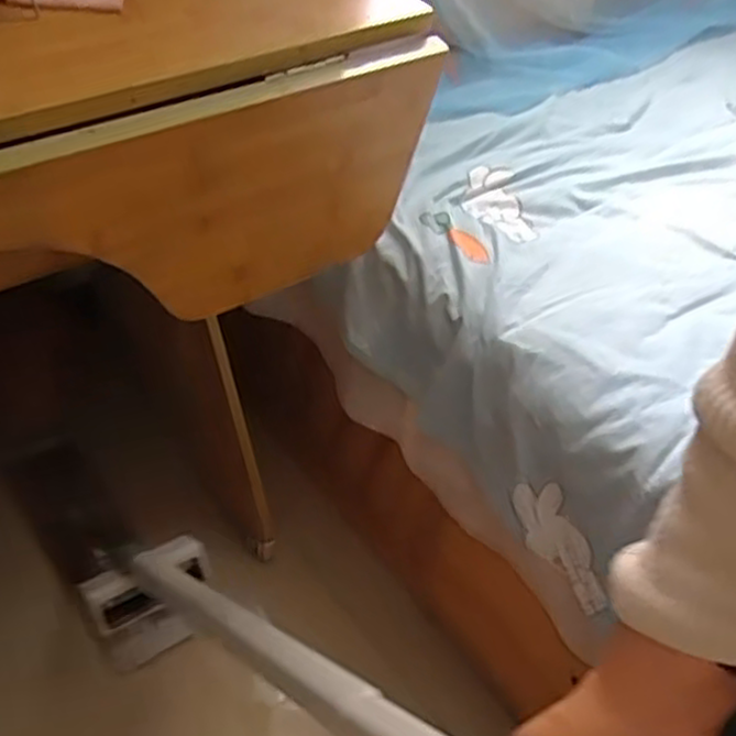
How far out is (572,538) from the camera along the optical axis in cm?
82.7

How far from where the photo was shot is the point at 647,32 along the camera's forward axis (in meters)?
1.414

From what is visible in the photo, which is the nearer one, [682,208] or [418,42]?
[418,42]

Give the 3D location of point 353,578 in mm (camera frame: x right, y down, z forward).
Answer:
(-21, 285, 1072)

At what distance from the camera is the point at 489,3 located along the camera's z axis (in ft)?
3.972

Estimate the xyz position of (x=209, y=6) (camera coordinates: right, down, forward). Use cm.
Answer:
(-11.5, -25.5, 59.5)

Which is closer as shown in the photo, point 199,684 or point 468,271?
point 468,271

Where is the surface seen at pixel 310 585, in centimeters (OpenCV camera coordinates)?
(-7.9, 30.0, 108.3)

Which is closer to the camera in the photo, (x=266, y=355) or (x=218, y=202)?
(x=218, y=202)

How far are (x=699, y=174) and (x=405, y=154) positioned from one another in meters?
0.576

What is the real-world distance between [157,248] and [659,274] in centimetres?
58.8

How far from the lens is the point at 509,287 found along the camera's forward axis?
87.3 cm

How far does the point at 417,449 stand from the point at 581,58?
2.172 feet

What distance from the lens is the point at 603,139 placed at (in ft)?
3.759

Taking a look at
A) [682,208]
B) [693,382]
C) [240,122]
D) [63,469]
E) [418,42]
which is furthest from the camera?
[63,469]

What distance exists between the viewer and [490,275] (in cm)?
87.5

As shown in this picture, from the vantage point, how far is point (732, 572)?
1.033 feet

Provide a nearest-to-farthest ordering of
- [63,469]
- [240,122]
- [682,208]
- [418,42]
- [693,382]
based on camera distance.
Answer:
[240,122]
[418,42]
[693,382]
[682,208]
[63,469]

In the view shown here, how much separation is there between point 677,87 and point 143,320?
86.0 centimetres

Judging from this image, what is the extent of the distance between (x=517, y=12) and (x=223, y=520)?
0.857 meters

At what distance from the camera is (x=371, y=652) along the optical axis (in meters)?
1.048

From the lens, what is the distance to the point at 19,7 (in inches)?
21.17

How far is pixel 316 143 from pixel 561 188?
49.0 centimetres
